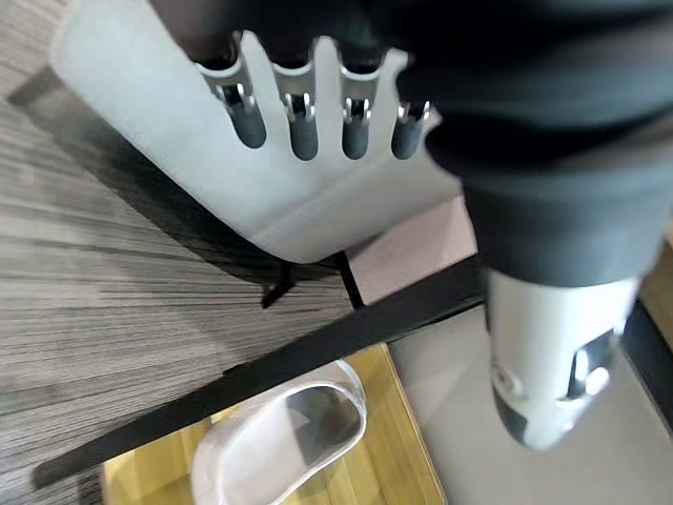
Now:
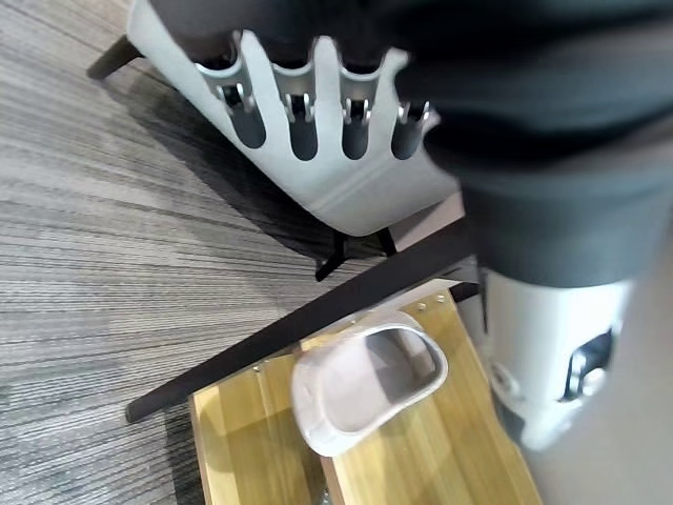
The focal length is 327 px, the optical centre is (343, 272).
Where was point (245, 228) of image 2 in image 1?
[182, 258]
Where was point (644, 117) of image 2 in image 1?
on the gripper
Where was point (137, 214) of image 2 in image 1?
[55, 252]
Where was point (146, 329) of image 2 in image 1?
[60, 382]
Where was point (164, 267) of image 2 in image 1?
[84, 310]
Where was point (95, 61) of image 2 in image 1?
[18, 86]
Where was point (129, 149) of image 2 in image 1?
[51, 181]
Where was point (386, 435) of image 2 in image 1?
[305, 494]
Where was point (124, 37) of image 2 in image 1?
[47, 64]
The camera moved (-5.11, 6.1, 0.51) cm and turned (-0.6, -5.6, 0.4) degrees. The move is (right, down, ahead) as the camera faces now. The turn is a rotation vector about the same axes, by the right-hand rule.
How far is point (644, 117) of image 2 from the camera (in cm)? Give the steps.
In image 1: it moves with the camera, so can't triangulate
Depth by eye ≈ 4.7 cm
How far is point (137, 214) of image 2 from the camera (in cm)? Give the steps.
In image 1: (55, 252)
Lens distortion: small
With the camera's turn undone = (55, 252) rotated by (0.6, 5.6, -0.4) degrees = (107, 252)
Parallax in y = 252 - 214 = 38 px
Pixels from centre = 252 - 272 = -20 px
Depth = (focal length · move down - pixels from centre · move ahead) / parallax = (327 · 6.1 - (-20) · 0.51) / 38 = (1994.7 - (-10.2)) / 38 = 2004.9 / 38 = 52.8 cm
